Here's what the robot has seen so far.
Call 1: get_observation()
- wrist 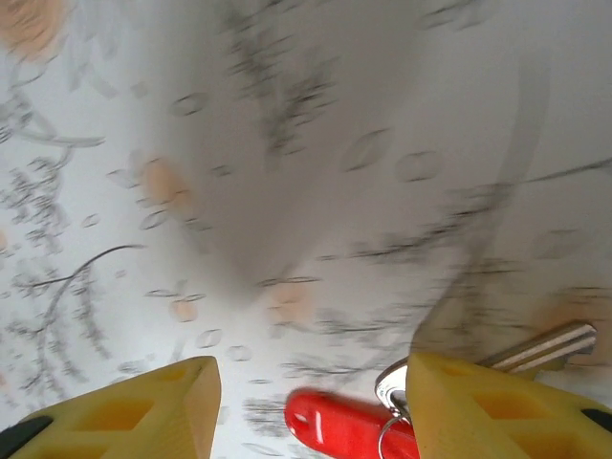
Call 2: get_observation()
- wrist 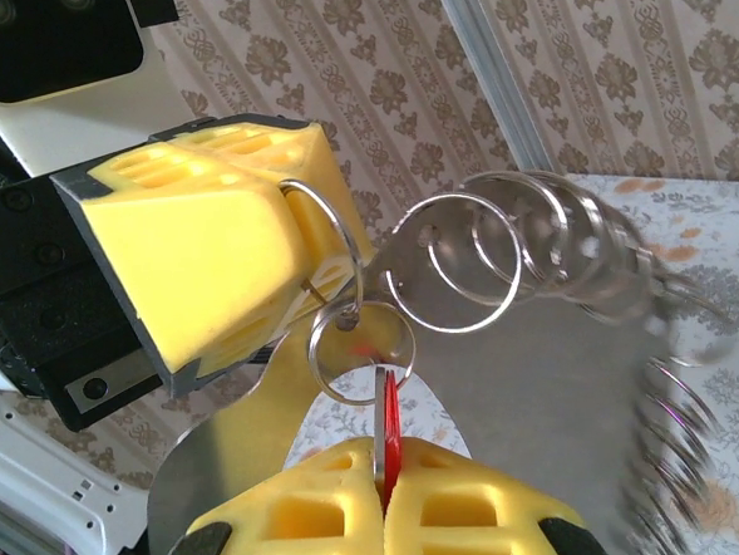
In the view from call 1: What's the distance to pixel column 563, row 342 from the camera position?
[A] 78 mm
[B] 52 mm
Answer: A
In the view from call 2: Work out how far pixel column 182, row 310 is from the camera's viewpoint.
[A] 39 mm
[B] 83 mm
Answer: B
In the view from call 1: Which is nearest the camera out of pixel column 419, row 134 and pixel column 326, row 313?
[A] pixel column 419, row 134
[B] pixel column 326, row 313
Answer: A
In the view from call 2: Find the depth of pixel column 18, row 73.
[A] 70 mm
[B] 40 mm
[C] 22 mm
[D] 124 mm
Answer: D
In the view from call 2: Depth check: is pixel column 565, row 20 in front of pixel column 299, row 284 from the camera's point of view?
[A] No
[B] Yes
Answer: A
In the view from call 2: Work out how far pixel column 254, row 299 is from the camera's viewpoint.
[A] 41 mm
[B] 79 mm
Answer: B
